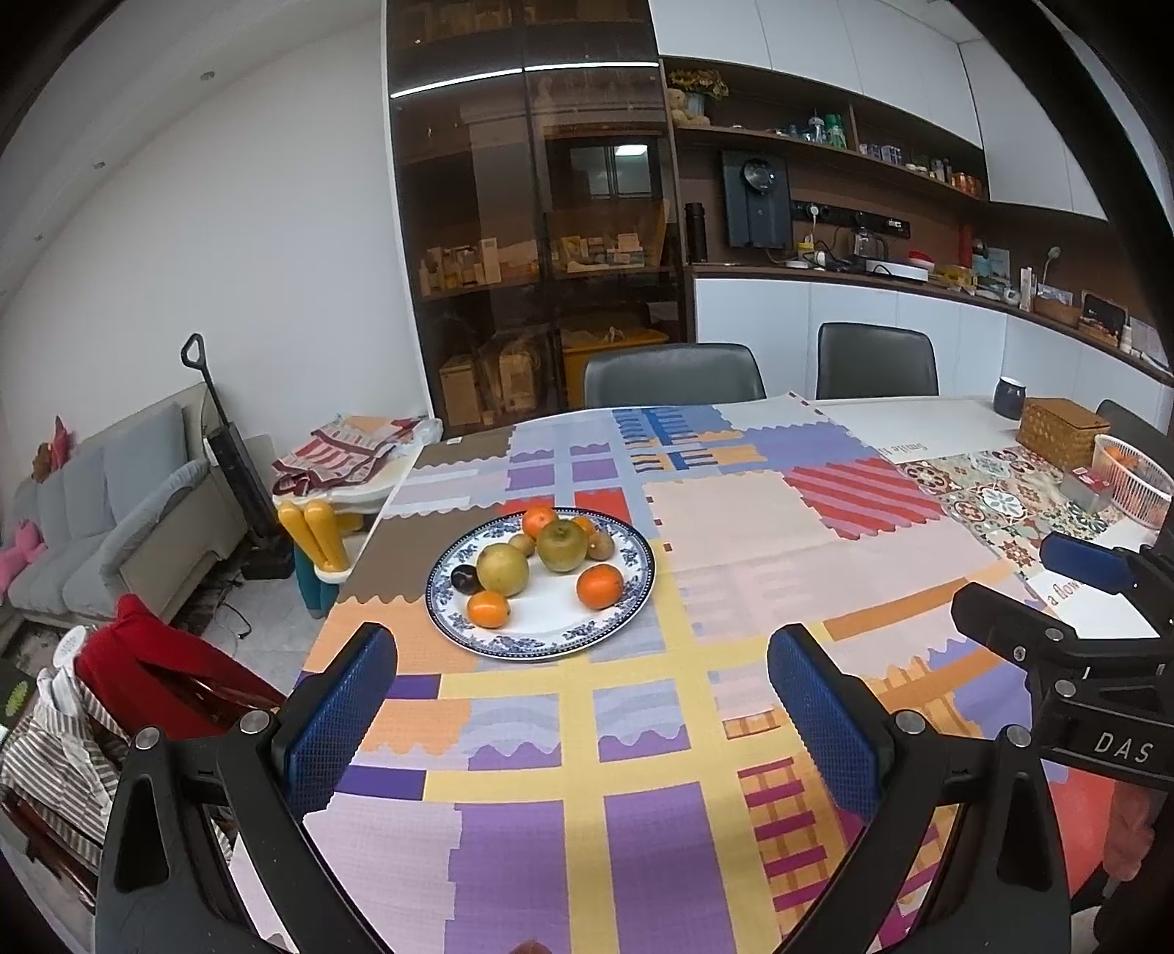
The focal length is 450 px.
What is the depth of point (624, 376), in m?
0.836
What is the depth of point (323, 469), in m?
1.295
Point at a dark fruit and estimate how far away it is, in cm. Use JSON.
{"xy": [462, 577], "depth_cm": 40.8}
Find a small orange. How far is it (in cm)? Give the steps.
Location: (601, 584)
Endpoints: (578, 597), (621, 575)
Span in the image = sqrt((621 - 578)^2 + (597 - 575)^2) = 48 px
Actual span ≈ 4.1 cm
Depth = focal length * actual span / span in the image = 450 * 4.1 / 48 = 38.4 cm
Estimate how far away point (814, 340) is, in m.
1.236
